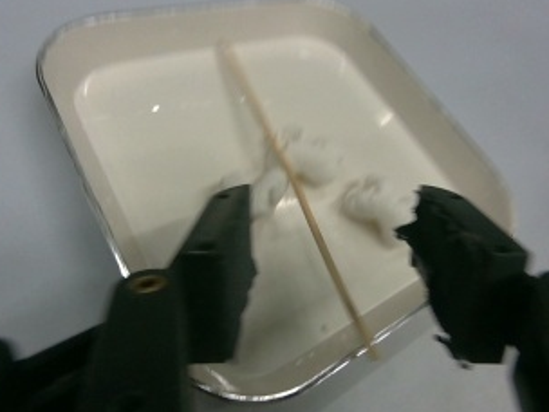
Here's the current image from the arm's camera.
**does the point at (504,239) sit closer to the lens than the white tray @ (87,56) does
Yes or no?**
yes

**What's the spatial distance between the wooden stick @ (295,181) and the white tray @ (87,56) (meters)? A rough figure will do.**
0.09 m

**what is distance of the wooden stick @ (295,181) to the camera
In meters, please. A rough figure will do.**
0.16 m

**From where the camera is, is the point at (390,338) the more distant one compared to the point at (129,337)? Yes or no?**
yes

